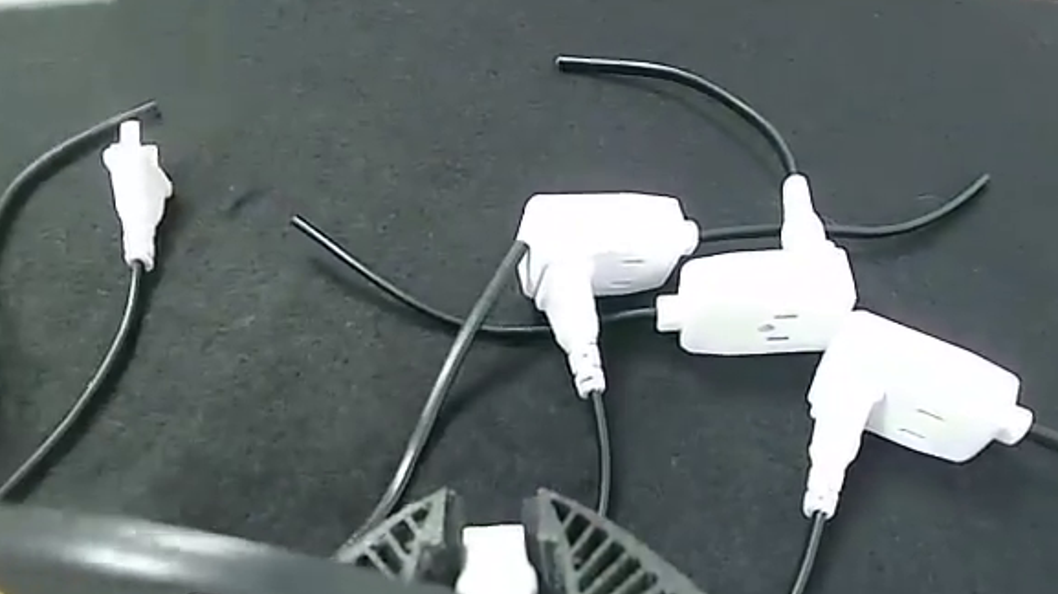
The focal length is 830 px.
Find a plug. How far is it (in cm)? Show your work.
Position in the image: (897, 384)
Opposite edges: (859, 310), (913, 450)
Apparent size = sqrt((913 - 859)**2 + (450 - 310)**2) = 150 px
True size ~ 4.3 cm
Depth = focal length * true size / apparent size = 830 * 4.3 / 150 = 23.8 cm
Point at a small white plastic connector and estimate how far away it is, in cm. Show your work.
Position in the image: (143, 187)
Opposite edges: (114, 200), (171, 187)
Apparent size = sqrt((171 - 114)**2 + (200 - 187)**2) = 58 px
True size ~ 1.9 cm
Depth = focal length * true size / apparent size = 830 * 1.9 / 58 = 27.2 cm
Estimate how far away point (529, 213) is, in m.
0.246
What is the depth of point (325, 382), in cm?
25.0
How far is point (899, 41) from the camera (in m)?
0.341
